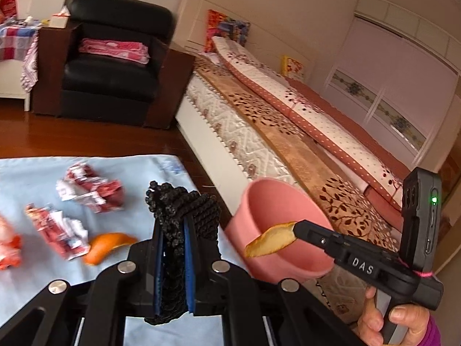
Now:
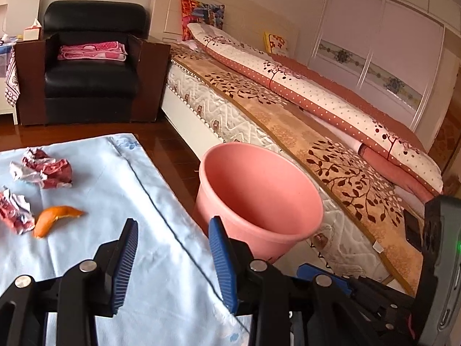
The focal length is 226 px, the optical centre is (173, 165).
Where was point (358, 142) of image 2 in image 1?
[365, 183]
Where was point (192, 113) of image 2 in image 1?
[209, 129]
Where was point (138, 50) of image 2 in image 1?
[162, 55]
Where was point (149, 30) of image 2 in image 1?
[173, 36]
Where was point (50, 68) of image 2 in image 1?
[71, 60]
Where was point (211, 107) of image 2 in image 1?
[231, 127]
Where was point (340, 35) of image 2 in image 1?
[355, 67]
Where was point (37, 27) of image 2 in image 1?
[65, 15]
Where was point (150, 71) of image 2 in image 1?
[171, 79]
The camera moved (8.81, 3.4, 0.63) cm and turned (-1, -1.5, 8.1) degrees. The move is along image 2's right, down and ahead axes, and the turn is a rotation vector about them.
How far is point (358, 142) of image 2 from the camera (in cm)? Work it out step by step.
Same point in image 1: (365, 183)
Lens distortion: too large to triangulate
Depth: about 59.0 cm
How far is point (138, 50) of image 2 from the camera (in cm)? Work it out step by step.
Same point in image 1: (162, 55)
Lens distortion: too large to triangulate
Depth: about 120.4 cm
